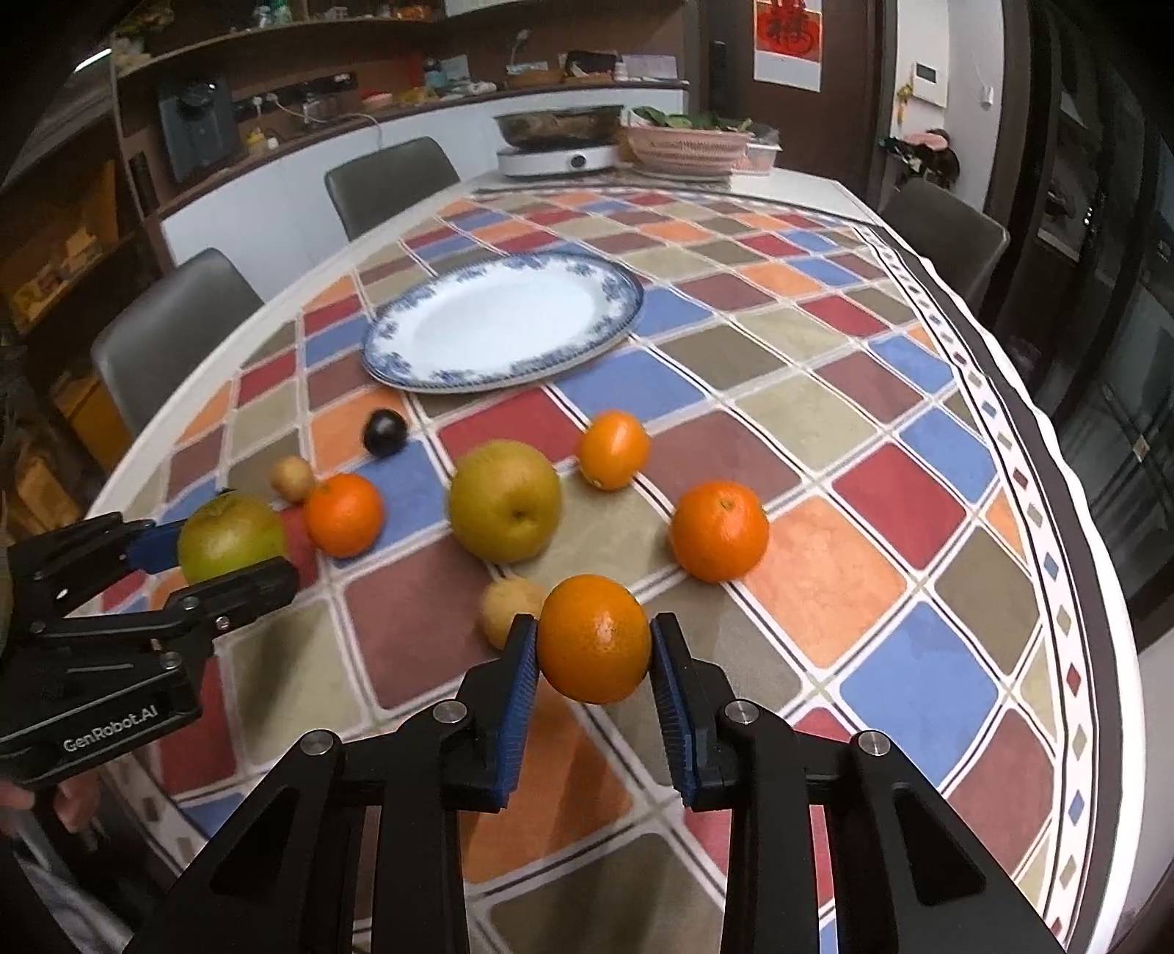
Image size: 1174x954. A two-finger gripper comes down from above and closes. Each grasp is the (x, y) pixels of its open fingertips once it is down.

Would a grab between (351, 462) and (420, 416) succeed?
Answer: Yes

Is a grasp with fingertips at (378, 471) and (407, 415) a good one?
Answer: Yes

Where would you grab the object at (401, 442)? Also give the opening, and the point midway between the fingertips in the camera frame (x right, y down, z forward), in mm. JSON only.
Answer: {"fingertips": [[351, 464], [426, 423]], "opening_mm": 49, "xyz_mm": [-116, -35, 235]}

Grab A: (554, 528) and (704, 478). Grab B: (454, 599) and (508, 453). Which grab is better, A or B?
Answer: B

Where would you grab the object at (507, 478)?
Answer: [[433, 547], [588, 495]]

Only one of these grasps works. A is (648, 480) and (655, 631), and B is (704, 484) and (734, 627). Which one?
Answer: B

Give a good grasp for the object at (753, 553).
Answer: [[643, 527], [784, 570]]

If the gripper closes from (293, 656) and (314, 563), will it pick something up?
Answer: No

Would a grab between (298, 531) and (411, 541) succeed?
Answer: Yes

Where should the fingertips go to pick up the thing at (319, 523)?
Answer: [[307, 569], [402, 489]]

